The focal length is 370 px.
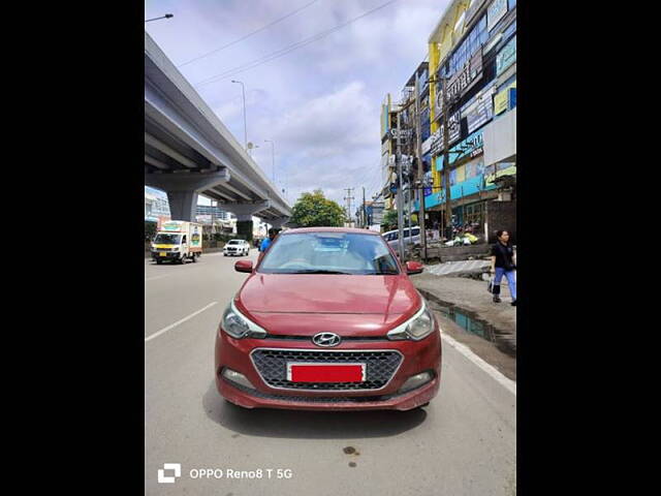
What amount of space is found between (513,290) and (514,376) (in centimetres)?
428

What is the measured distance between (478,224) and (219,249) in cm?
3341

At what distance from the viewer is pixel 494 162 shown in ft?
54.4

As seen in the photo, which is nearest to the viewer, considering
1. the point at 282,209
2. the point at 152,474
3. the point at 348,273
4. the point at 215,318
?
the point at 152,474

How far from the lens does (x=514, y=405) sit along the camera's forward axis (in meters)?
2.64

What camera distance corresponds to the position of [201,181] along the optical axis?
102ft

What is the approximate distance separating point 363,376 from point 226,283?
9507 millimetres

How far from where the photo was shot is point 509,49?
2148 centimetres

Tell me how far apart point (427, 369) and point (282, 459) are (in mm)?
943

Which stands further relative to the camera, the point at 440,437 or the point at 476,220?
the point at 476,220

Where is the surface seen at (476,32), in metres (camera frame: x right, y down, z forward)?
(10.35, -15.24, 26.12)

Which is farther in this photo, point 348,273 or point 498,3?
point 498,3

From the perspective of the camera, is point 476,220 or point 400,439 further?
point 476,220

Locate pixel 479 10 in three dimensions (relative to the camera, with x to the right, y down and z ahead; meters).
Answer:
(10.23, -16.25, 25.30)

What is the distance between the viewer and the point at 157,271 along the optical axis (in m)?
16.1

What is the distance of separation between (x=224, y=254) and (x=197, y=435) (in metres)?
31.4

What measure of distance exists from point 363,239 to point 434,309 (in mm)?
3835

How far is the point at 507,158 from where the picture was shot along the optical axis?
51.2 ft

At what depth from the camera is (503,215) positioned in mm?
17875

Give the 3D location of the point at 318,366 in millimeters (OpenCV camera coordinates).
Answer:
(-65, 648, 2023)

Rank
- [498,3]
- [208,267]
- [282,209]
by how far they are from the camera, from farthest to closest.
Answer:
[282,209]
[498,3]
[208,267]

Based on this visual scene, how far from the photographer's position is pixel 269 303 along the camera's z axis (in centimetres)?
238

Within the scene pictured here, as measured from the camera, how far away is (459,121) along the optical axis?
29.7 m
